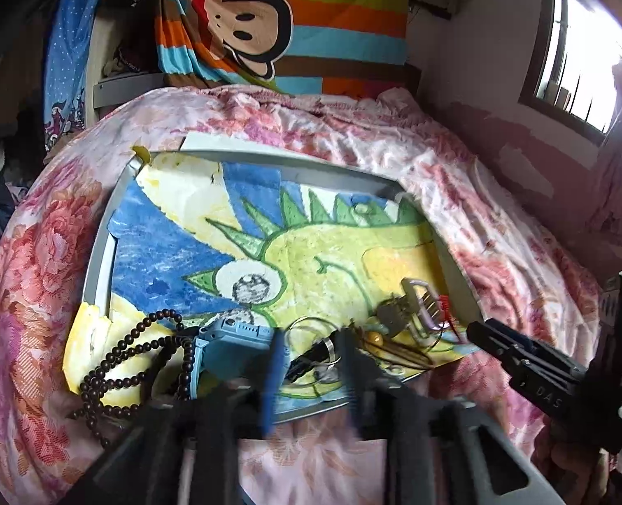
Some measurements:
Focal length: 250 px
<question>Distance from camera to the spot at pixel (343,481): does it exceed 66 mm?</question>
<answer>yes</answer>
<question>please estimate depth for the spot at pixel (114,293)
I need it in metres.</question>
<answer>0.135 m</answer>
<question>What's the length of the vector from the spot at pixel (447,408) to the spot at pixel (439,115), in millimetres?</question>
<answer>1768 mm</answer>
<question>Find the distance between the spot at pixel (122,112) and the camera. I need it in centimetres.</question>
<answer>35.8 cm</answer>
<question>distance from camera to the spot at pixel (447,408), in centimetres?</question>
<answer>6.1 cm</answer>
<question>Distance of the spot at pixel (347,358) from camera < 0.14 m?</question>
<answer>yes</answer>
